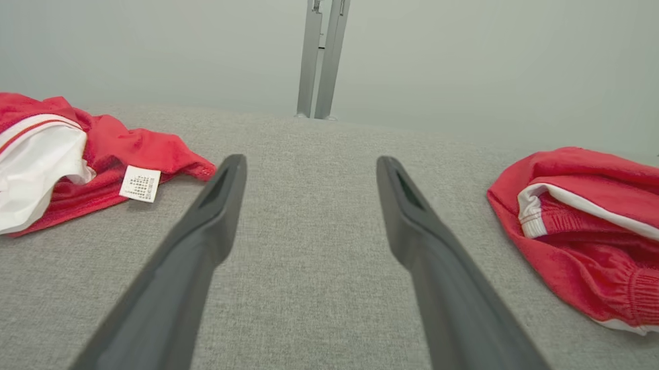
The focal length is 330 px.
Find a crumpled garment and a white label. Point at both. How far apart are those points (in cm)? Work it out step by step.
Crumpled garment: at (19, 160), depth: about 26.6 cm
White label: at (140, 183), depth: about 26.5 cm
Difference in the image plane: about 10.5 cm
Depth difference = 26.6 - 26.5 = 0.1 cm
Total distance = sqrt(difference in the image plane^2 + depth difference^2) = sqrt(10.5^2 + 0.1^2) = 10.5 cm
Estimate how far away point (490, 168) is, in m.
0.382
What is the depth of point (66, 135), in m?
0.284
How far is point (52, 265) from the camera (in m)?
0.216
